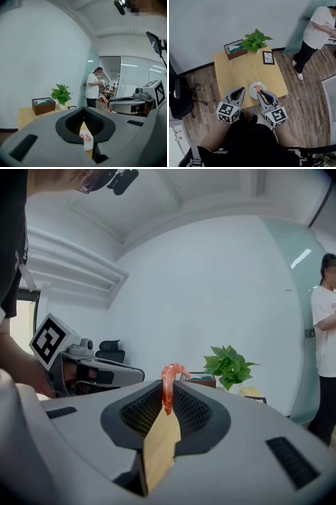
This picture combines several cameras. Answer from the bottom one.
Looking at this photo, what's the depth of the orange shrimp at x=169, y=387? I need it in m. I'd say 0.110 meters.
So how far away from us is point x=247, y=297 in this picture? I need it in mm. Point x=247, y=297 sits about 674 millimeters away.
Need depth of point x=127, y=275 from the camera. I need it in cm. It's 126.8 centimeters away.
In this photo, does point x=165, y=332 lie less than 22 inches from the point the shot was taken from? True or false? False
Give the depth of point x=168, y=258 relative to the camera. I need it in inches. Estimated at 38.3 inches.
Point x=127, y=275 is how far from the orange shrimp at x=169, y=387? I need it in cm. Just about 163.7 centimeters.
